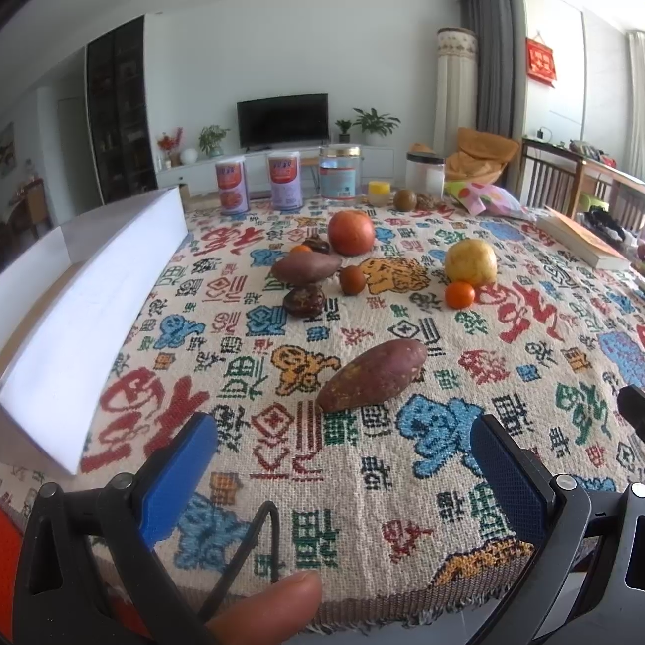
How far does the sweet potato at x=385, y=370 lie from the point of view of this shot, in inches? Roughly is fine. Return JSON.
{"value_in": 8}
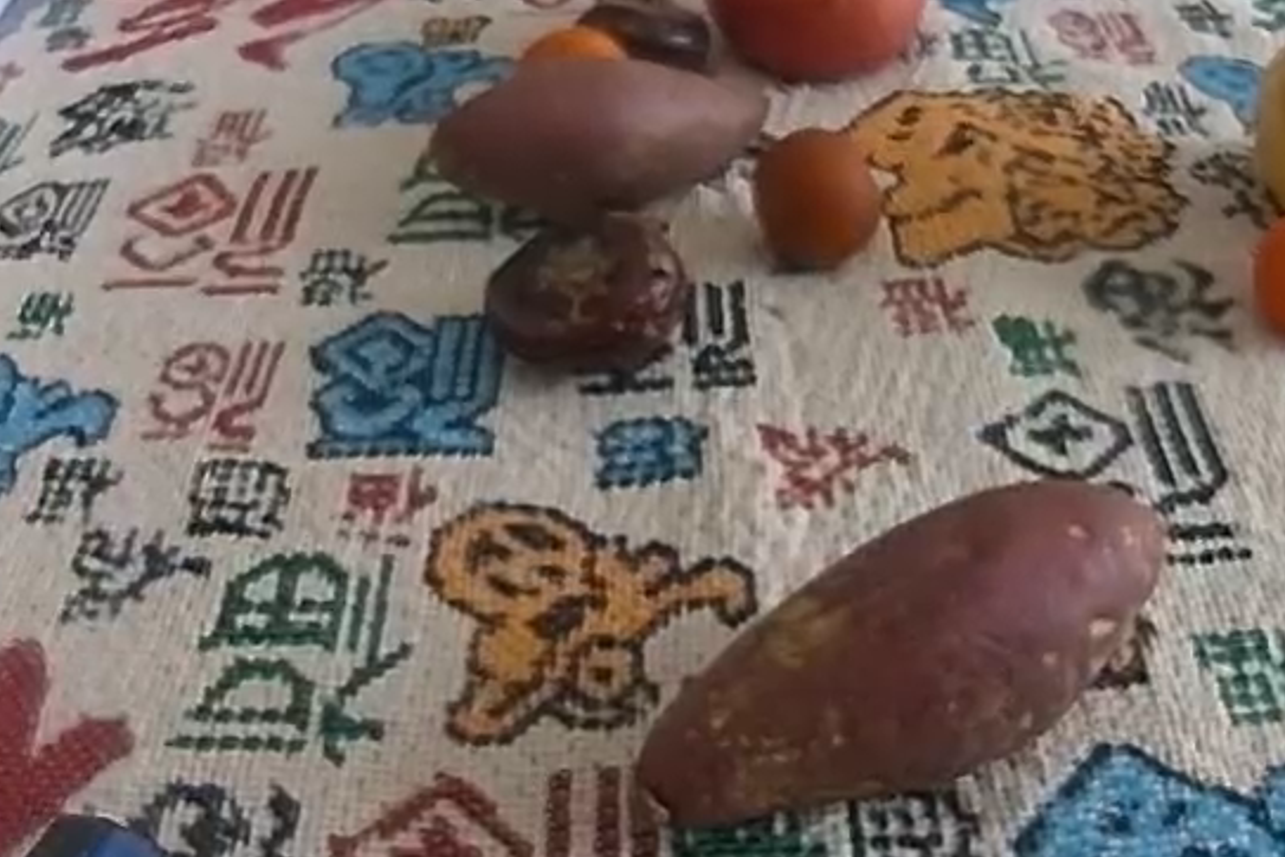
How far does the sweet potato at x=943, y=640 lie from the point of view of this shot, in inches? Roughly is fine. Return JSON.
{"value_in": 8}
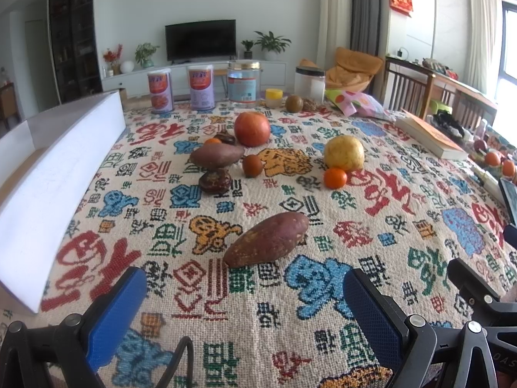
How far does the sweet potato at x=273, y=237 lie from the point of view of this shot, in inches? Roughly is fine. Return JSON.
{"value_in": 8}
